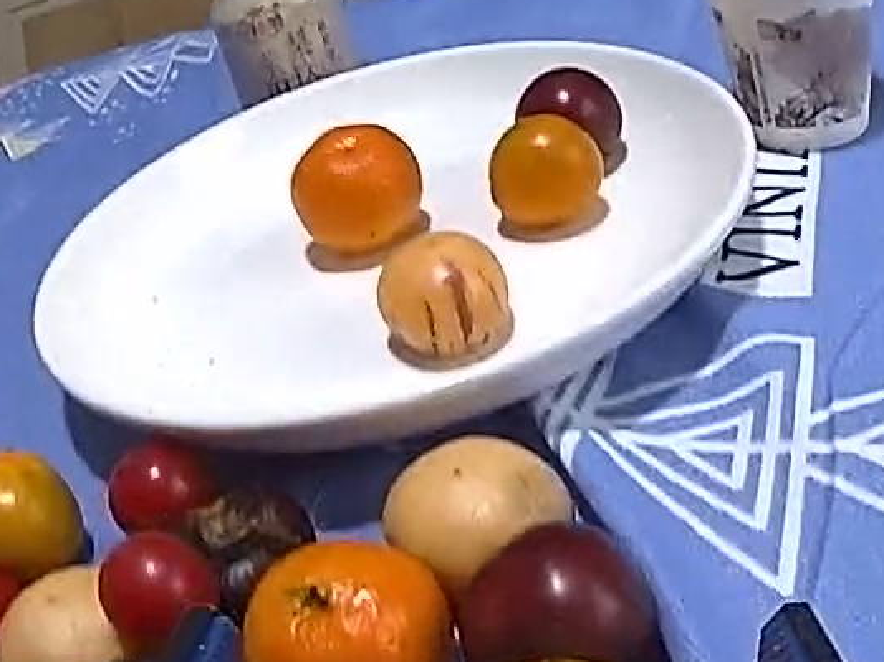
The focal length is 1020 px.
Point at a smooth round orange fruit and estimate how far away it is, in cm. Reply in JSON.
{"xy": [355, 187], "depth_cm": 34.3}
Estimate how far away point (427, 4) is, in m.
0.605
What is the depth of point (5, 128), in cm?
63.4
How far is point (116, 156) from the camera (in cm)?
53.8
